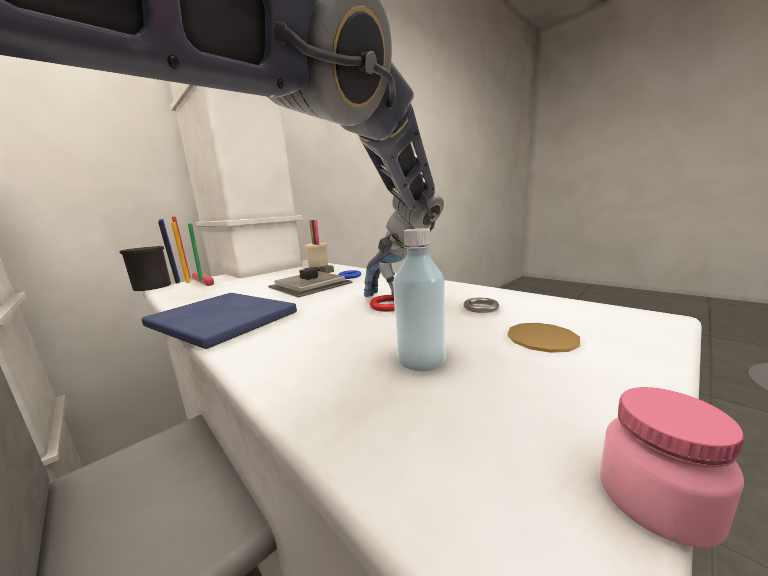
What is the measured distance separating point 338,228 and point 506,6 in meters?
2.833

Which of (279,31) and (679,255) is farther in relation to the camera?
(679,255)

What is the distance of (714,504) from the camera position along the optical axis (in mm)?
168

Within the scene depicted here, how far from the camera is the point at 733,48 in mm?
2384

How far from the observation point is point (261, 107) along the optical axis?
3.341 ft

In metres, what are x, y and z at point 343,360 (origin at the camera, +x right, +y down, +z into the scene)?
(-0.058, 0.104, 0.430)

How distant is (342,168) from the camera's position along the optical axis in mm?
1802

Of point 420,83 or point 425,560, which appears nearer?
point 425,560

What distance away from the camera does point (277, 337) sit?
1.724 feet

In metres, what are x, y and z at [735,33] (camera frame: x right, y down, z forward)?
(2.769, -2.005, 2.362)

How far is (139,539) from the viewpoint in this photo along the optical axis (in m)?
0.470

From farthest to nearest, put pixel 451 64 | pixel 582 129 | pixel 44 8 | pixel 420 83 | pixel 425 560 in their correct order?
pixel 582 129
pixel 451 64
pixel 420 83
pixel 425 560
pixel 44 8

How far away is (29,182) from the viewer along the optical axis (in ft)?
3.211

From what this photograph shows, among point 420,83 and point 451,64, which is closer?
point 420,83

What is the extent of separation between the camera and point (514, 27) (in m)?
2.947

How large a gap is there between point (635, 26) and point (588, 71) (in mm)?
423

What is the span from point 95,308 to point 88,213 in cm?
35.1

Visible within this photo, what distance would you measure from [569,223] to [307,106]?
12.913ft

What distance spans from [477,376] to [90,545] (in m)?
0.648

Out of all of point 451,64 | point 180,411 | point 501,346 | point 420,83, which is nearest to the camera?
point 501,346

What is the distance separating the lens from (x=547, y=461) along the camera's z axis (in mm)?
244

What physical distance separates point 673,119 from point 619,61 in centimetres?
75.8

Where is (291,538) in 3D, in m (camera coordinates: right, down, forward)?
(-0.123, 0.334, 0.400)
